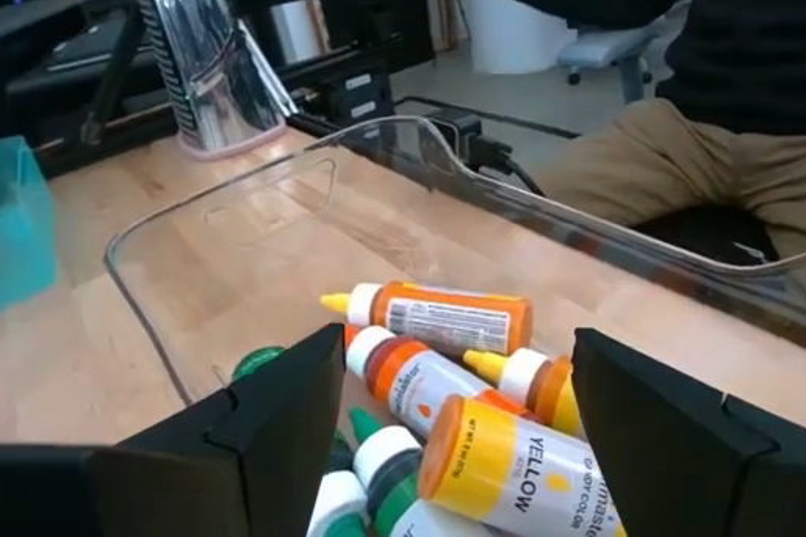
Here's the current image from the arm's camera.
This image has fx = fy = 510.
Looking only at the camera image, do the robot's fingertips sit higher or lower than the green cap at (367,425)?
higher

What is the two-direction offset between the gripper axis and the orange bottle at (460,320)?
right 1.6 centimeters, down 6.3 centimeters

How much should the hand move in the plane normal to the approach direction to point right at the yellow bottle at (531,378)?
right 4.5 centimeters, down 7.3 centimeters

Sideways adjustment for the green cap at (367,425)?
left 3.0 centimeters

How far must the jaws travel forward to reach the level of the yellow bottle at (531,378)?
around 10.2 centimeters

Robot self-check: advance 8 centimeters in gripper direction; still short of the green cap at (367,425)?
yes

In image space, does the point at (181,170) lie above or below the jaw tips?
above

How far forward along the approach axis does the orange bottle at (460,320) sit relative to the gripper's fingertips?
around 14.0 centimeters

